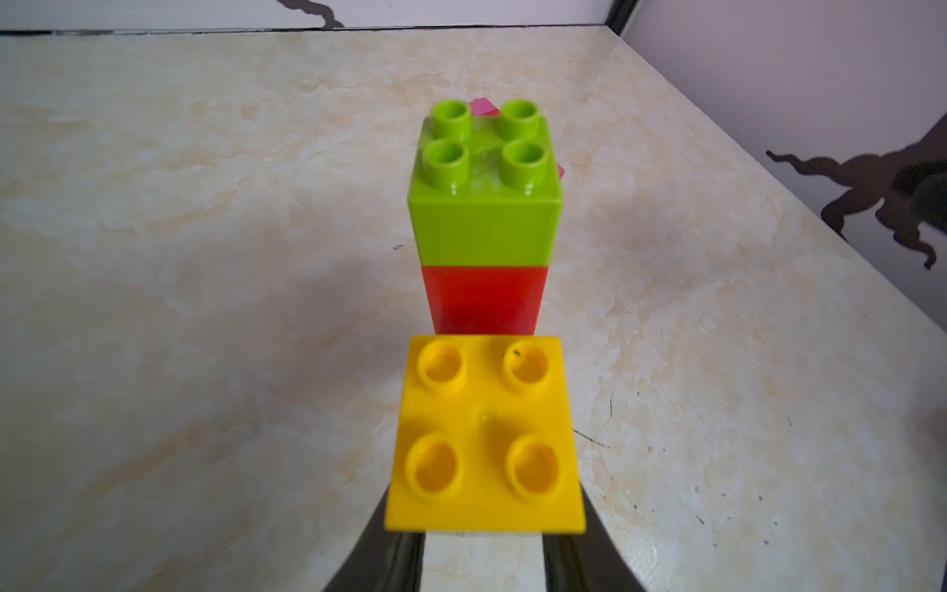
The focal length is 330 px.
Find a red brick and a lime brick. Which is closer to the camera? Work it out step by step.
Red brick: pixel (484, 302), depth ~ 8.7 cm
Lime brick: pixel (484, 204), depth ~ 6.5 cm
Compare the depths: 6.5 < 8.7
Closer to the camera: lime brick
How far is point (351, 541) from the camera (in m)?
0.17
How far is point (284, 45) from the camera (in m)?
0.35
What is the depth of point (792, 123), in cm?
52.8
